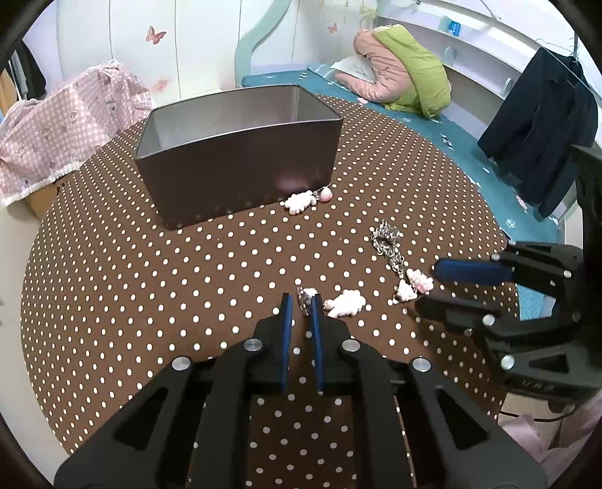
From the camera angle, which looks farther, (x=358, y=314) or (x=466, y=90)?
(x=466, y=90)

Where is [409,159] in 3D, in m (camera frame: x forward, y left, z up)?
(0.244, -0.132, 0.101)

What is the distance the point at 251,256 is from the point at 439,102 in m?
1.420

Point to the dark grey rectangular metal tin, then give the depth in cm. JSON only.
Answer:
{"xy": [241, 166], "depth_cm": 14.1}

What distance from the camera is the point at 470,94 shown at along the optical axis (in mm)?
955

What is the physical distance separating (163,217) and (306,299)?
116mm

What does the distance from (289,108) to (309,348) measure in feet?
0.701

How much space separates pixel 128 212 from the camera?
16.5 cm

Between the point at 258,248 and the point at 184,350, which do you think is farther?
the point at 258,248

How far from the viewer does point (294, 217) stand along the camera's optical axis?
0.174 m

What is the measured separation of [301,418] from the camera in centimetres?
9.6

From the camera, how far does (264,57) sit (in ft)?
3.796

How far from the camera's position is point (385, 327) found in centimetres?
12.9

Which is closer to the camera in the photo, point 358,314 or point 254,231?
point 358,314

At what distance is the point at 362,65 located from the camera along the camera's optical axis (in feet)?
3.444

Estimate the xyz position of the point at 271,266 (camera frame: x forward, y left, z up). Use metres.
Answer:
(0.148, 0.019, -0.015)

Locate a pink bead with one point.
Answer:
(306, 295)

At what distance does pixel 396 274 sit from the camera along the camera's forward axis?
0.501 ft

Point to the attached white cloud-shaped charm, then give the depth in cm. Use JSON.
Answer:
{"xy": [345, 304], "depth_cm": 13.1}

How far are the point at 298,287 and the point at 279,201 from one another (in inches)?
2.95
